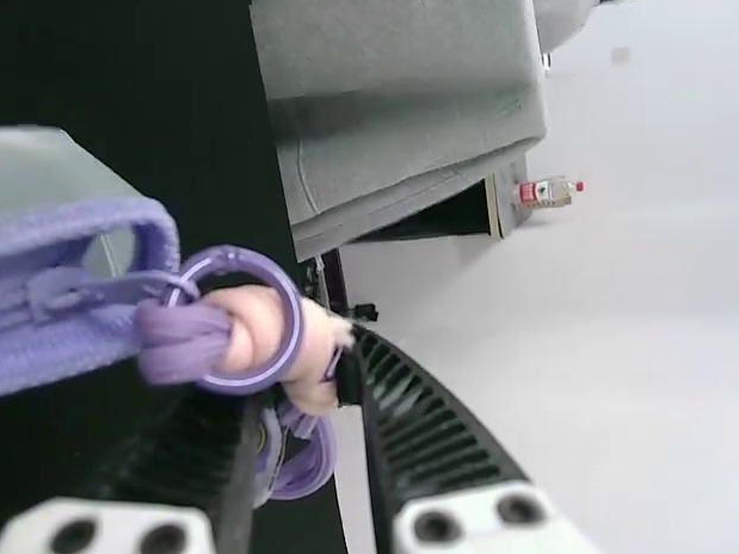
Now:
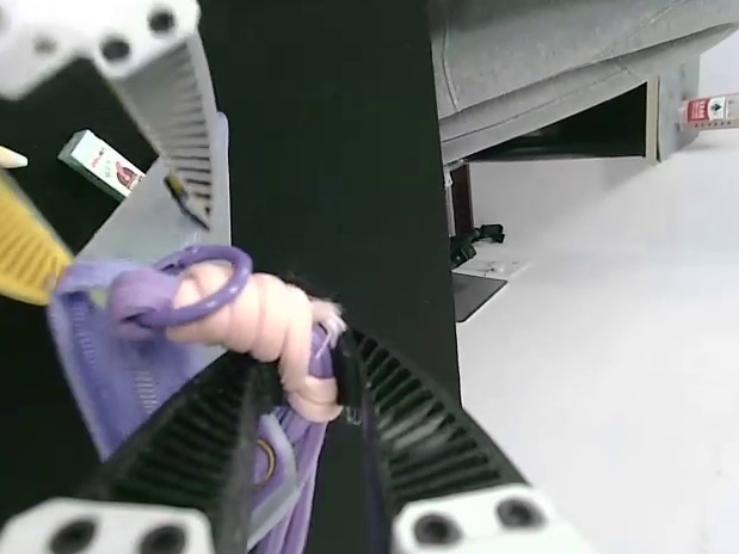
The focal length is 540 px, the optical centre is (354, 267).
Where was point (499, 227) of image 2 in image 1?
[372, 306]
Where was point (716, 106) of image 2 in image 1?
[542, 189]
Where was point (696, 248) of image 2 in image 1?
[543, 314]
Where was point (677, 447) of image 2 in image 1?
hidden
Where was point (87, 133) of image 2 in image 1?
out of view
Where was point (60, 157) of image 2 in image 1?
out of view
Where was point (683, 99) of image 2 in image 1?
[515, 183]
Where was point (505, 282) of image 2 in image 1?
hidden
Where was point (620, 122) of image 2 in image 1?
[466, 206]
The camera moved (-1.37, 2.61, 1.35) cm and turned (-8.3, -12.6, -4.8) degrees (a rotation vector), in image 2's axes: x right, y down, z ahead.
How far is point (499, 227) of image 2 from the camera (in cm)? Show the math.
Same point in image 1: (372, 306)
Lens distortion: small
Without the rotation = (372, 306) rotated by (8.3, 12.6, 4.8) degrees = (494, 234)
Disparity in y = 234 - 227 = 7 px, too small to triangulate
Depth ≈ 180.1 cm
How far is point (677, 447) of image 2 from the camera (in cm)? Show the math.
Same point in image 1: hidden, so can't triangulate
Depth ≈ 80.6 cm
